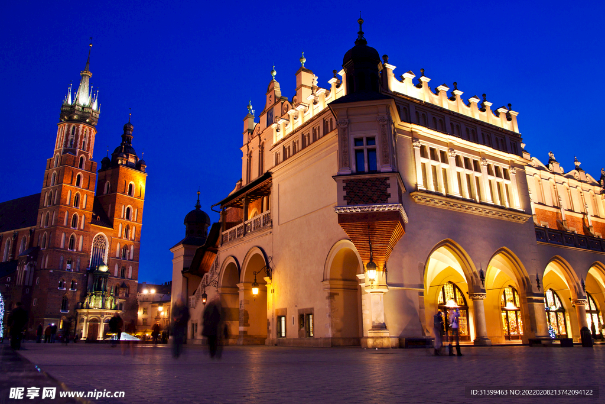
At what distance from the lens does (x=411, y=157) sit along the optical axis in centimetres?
2245

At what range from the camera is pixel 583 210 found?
34.7 metres

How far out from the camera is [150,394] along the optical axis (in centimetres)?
502

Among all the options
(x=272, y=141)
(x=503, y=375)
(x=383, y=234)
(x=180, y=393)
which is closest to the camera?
(x=180, y=393)

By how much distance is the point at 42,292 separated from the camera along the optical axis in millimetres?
71125

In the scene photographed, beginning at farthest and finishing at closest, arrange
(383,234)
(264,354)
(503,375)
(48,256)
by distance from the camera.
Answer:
1. (48,256)
2. (383,234)
3. (264,354)
4. (503,375)

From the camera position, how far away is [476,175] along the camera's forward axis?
81.1 feet

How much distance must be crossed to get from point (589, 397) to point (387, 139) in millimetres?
15473

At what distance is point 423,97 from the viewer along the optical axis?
962 inches

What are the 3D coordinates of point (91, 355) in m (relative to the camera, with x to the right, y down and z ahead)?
(-6.94, 5.03, 14.82)

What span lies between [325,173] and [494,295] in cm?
1270

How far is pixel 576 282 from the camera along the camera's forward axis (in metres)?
28.5

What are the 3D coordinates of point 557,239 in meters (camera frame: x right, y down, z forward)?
(16.05, 2.34, 28.39)

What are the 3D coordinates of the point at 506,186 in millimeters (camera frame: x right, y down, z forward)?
(11827, -927, 26203)

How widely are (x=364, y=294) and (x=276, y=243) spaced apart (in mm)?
8086

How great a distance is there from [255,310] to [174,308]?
17702 mm

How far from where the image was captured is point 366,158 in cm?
1927

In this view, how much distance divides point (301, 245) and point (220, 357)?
11.6 m

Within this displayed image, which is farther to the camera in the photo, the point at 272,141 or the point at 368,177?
the point at 272,141

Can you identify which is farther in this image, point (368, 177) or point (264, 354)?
point (368, 177)

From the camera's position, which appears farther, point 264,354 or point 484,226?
point 484,226

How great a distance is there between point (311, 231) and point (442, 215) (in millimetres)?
6511

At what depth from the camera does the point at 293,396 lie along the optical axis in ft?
16.1
